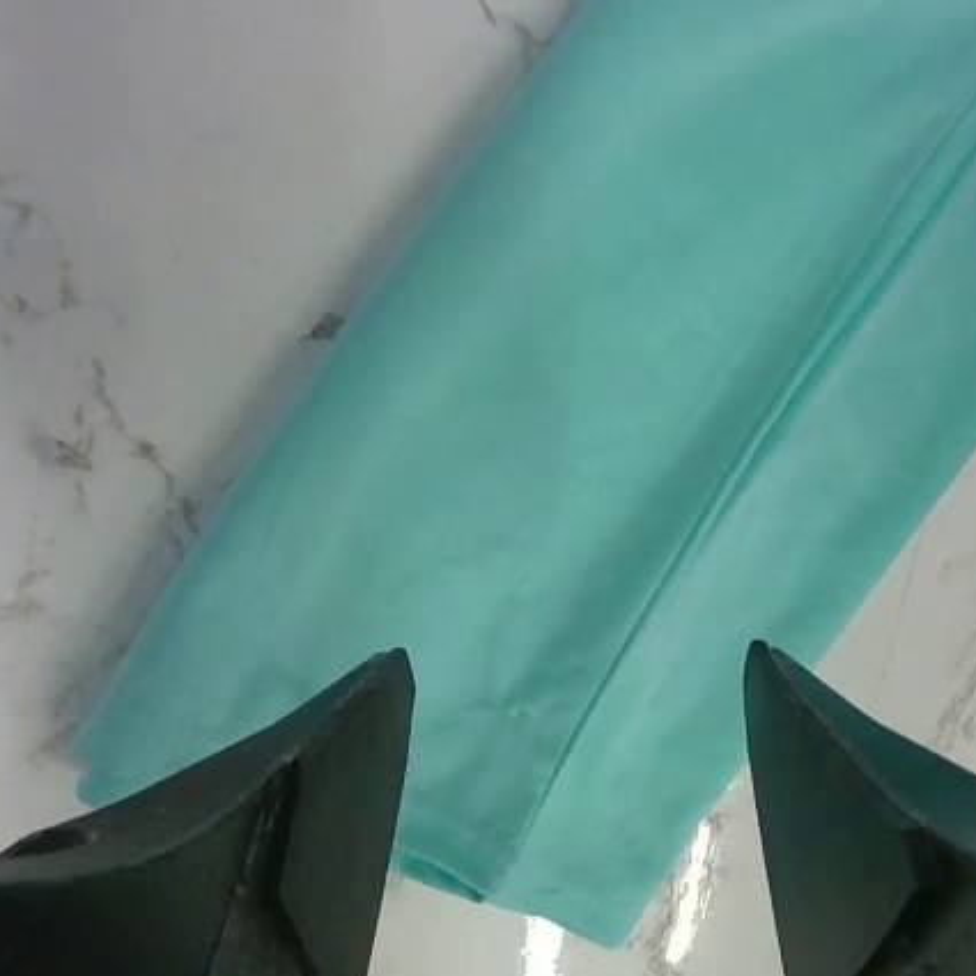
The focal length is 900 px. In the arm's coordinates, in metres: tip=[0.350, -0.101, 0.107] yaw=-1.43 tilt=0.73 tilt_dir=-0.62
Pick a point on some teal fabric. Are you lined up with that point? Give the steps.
Teal fabric: pixel (761, 251)
Going straight down, the gripper lands at: (373, 509)
Error right in the image: about 0.121 m
Error up in the image: about 0.059 m
Image right, in the arm's axes = (cos(yaw), sin(yaw)) = (cos(-1.43), sin(-1.43)) = (0.140, -0.990)
Image up, in the arm's axes = (-sin(yaw), cos(yaw)) = (0.990, 0.140)
Move = error right * image right + error up * image up = 0.121 * (0.140, -0.990) + 0.059 * (0.990, 0.140) = (0.075, -0.112) m
New position = tip + move = (0.350, -0.101) + (0.075, -0.112) = (0.425, -0.213) m
Length of the move = sqrt(0.075^2 + (-0.112)^2) = 0.135 m
Lined up (within 0.02 m)? 0.135 >= 0.02, so no
